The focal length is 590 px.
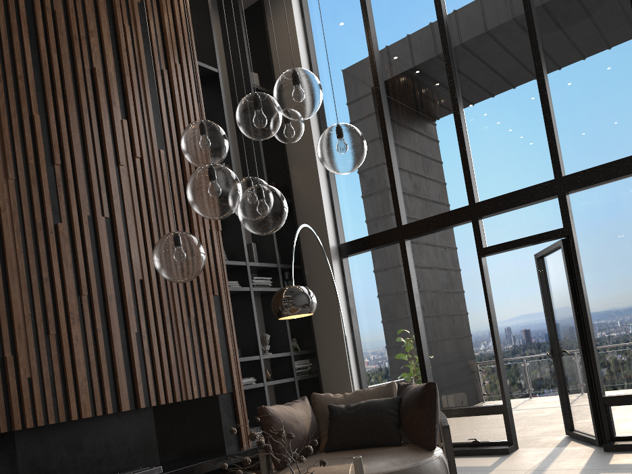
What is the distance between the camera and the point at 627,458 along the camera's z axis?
4.60 m

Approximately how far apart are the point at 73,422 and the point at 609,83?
5516 mm

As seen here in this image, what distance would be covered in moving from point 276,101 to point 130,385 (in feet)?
10.4

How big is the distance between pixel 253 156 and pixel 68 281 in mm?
3138

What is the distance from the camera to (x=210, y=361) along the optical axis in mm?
5453

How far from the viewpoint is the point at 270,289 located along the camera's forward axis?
6.61 meters

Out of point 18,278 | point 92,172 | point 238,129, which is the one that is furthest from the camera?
point 238,129

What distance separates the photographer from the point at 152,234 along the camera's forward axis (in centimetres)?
533

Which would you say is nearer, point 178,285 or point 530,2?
point 178,285

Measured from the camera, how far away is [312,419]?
4802 millimetres

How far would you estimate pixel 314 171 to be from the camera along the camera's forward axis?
7218 millimetres

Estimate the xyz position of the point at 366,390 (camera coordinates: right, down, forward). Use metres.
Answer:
(0.45, 1.34, 5.06)

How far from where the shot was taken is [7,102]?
463cm

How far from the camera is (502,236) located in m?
6.01

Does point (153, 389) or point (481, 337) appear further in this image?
point (481, 337)

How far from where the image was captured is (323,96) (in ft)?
24.8

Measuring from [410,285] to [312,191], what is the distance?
1.68 metres

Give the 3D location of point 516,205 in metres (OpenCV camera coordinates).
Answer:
(1.94, -0.30, 5.85)

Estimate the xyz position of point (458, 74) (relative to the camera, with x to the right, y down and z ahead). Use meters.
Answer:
(1.48, -1.66, 6.48)

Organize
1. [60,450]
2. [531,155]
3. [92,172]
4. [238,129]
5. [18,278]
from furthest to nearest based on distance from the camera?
[238,129]
[531,155]
[92,172]
[60,450]
[18,278]

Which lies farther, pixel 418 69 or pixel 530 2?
pixel 418 69

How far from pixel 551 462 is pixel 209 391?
10.2ft

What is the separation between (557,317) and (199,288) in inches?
144
